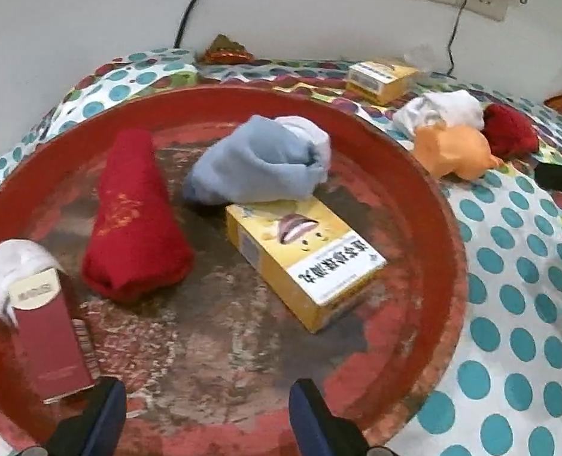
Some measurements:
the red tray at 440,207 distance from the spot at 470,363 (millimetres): 95
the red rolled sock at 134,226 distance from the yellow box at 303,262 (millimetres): 89
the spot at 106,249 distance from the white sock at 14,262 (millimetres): 66
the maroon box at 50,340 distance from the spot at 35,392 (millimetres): 48
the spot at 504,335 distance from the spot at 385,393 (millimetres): 101
